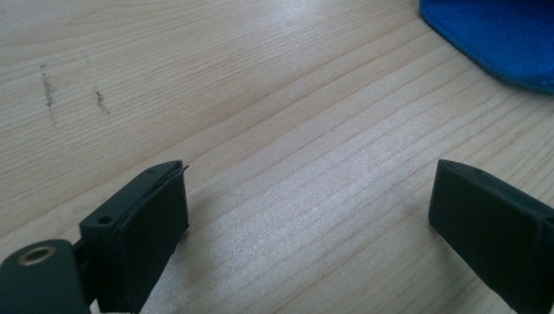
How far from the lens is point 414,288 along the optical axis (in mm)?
91

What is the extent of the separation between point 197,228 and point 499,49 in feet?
0.518

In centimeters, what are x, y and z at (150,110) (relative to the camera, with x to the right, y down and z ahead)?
(-5.6, -2.1, 12.5)

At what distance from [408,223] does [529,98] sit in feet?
0.276

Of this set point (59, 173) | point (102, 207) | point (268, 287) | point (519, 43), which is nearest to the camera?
point (102, 207)

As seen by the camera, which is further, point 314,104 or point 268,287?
point 314,104

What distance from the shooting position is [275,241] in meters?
0.099

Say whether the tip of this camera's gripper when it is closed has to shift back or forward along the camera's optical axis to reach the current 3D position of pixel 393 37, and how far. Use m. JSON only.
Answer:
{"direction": "forward", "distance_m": 0.029}

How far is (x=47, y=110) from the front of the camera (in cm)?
12.7

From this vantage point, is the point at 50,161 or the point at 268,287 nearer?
the point at 268,287

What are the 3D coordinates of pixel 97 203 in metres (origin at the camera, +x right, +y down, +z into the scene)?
(-0.068, 0.018, 0.106)

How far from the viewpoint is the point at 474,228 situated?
7.0 centimetres

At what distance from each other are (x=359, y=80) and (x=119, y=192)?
0.353 feet

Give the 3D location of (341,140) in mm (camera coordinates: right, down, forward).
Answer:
(26, -7, 116)

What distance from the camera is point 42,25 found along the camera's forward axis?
154mm

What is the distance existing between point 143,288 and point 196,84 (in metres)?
0.093

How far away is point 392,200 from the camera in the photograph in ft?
0.341

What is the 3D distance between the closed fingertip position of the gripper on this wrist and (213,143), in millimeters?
38

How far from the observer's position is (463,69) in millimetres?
132

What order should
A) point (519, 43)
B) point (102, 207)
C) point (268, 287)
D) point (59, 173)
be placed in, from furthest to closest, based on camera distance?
1. point (519, 43)
2. point (59, 173)
3. point (268, 287)
4. point (102, 207)

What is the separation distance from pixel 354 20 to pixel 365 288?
12.9cm

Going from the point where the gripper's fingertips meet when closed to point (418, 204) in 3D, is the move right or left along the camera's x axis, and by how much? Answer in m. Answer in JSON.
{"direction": "right", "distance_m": 0.042}

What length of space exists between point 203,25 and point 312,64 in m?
0.064

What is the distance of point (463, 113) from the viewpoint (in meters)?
0.121

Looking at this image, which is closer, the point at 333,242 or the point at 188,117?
the point at 333,242

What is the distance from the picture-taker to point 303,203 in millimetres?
104

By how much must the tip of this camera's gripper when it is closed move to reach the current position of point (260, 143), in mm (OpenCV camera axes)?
(-17, -13, 3)
